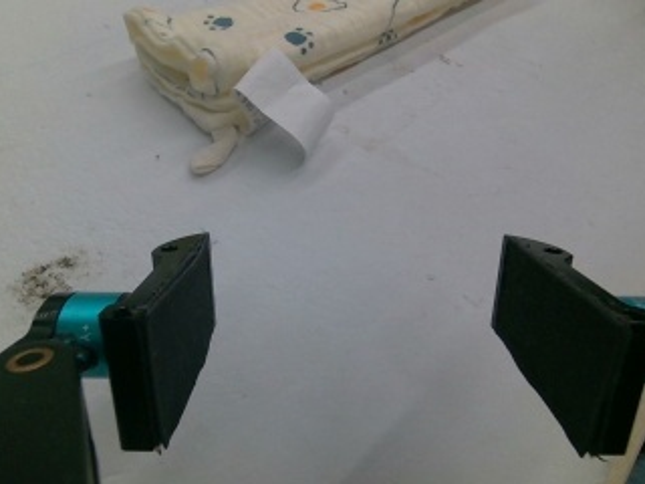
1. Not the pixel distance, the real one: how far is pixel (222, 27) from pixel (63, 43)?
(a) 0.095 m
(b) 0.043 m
(a)
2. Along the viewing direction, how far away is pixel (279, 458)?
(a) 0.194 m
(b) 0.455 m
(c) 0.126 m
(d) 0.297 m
(c)
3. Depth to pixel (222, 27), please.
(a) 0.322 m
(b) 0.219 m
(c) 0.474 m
(b)
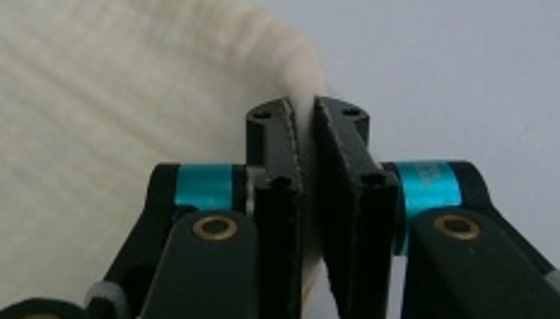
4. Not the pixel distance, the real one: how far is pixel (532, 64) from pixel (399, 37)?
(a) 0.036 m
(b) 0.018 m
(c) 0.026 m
(a)
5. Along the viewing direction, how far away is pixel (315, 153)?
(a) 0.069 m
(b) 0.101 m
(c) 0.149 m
(b)
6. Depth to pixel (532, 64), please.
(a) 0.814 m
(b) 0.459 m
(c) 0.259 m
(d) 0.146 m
(d)
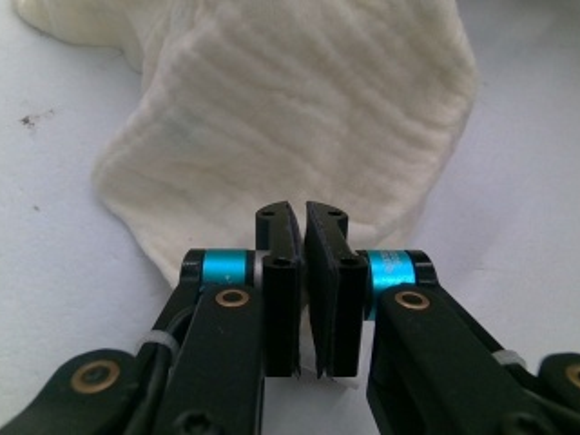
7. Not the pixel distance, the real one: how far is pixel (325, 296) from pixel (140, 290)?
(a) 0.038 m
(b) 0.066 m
(b)
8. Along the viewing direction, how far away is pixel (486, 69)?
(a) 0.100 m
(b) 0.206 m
(b)
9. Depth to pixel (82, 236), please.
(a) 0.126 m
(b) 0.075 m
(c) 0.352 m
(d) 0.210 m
(a)
